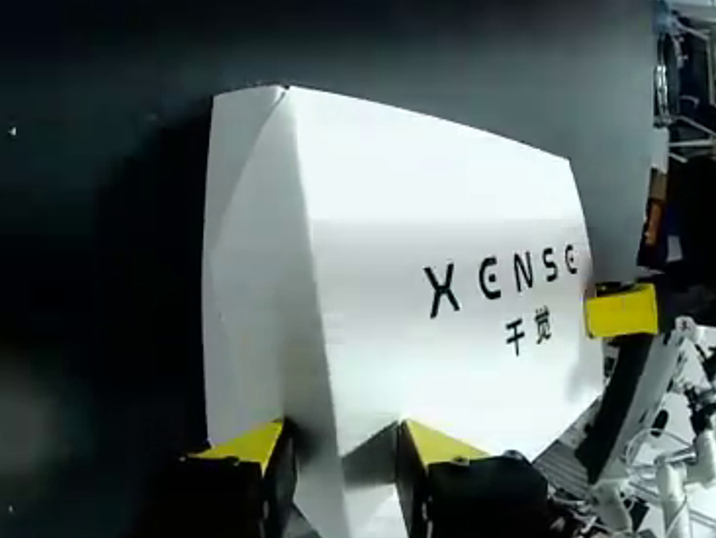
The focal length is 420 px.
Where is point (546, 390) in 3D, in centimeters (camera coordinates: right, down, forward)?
(8.4, 5.4, 16.5)

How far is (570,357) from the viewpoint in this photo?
18.2 cm

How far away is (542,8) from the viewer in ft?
0.827

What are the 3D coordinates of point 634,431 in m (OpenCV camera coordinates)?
(1.175, 0.681, 1.364)

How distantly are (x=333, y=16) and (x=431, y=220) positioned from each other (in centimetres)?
10.2

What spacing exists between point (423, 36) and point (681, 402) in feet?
15.155

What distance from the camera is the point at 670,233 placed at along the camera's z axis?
3395mm

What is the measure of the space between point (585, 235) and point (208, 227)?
0.636 feet

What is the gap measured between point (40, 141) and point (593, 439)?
4.924 ft

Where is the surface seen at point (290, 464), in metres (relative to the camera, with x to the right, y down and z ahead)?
(-0.018, 0.053, 0.103)

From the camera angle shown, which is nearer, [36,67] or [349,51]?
[36,67]

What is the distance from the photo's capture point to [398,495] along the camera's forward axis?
0.108 meters

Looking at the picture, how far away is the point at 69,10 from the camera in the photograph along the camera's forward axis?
9.0 cm

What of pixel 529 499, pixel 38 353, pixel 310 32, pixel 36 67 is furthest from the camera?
pixel 310 32

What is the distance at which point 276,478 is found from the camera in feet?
0.292

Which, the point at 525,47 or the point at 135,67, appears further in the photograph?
the point at 525,47

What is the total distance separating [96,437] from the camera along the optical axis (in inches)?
5.07

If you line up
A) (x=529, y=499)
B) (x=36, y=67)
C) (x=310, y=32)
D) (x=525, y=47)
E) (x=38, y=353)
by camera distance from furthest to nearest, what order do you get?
(x=525, y=47)
(x=310, y=32)
(x=38, y=353)
(x=36, y=67)
(x=529, y=499)

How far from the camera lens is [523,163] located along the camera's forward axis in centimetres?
16.9

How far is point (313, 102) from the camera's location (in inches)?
3.93

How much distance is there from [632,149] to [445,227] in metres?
0.494

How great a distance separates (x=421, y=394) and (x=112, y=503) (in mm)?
144

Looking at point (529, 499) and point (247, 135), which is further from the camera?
point (247, 135)
